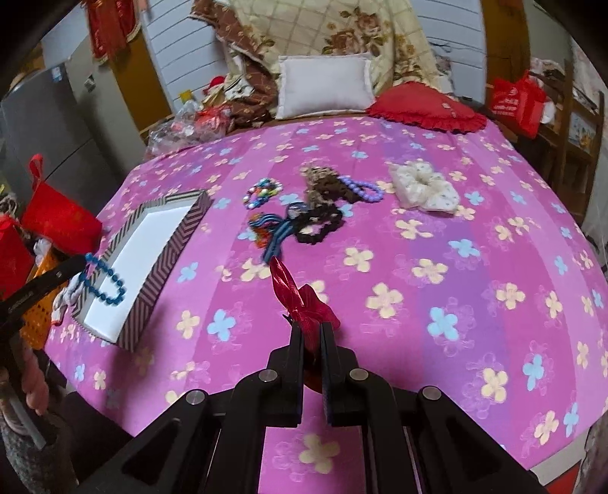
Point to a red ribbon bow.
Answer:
(300, 300)

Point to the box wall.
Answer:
[166, 243]

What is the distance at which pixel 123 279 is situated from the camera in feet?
1.174

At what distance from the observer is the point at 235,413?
57mm

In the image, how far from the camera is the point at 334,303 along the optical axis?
25.6cm

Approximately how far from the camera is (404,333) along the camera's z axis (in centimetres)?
22.0

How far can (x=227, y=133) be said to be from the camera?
87.3 cm

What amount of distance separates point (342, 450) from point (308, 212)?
0.292m

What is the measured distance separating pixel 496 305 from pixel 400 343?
0.135 meters

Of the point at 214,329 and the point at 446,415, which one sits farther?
the point at 214,329

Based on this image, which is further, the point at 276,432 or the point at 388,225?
the point at 388,225

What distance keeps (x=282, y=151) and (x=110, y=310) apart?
52.8 centimetres

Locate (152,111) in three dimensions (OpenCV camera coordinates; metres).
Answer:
(-0.959, -0.985, 0.974)

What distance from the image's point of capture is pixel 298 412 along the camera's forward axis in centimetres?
6.6

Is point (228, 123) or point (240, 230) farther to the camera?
point (228, 123)

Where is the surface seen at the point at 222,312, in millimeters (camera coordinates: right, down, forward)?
(-105, 54, 276)

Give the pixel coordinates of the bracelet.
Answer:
[106,280]

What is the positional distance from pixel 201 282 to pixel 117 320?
184mm

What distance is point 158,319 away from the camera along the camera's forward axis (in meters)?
0.287

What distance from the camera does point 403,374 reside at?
19.5 centimetres
